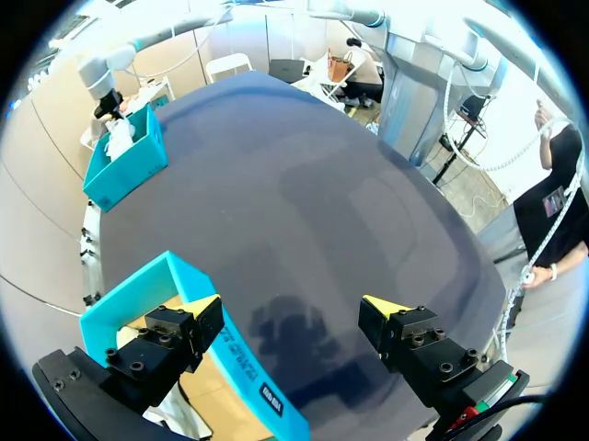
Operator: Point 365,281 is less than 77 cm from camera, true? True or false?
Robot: True
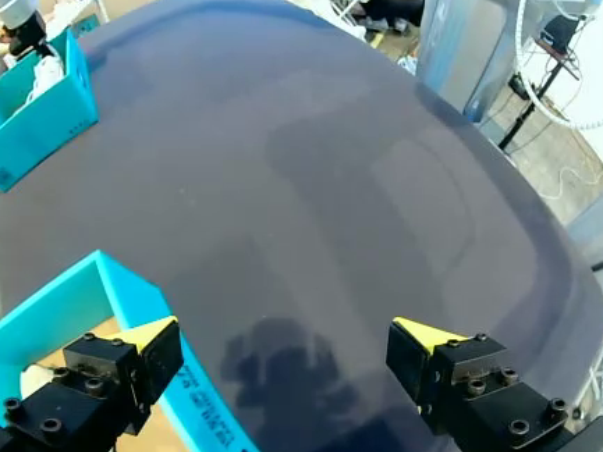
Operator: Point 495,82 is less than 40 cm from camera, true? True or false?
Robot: False
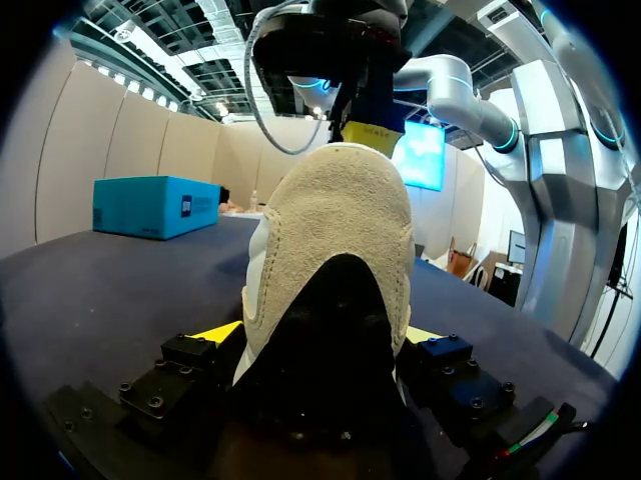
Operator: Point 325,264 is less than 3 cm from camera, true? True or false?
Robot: False
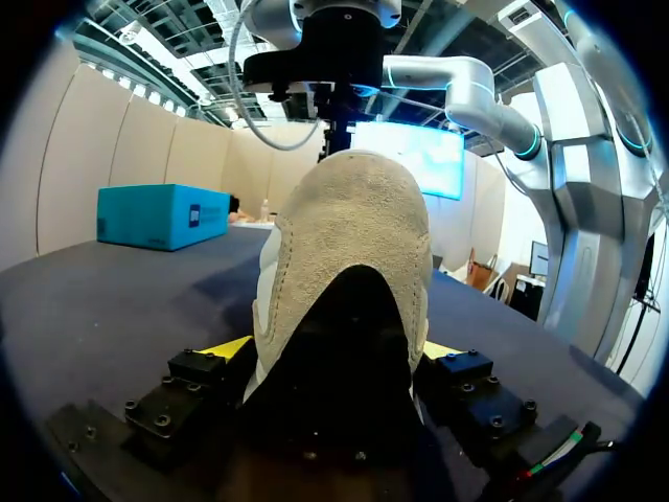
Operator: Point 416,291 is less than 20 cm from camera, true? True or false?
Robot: True
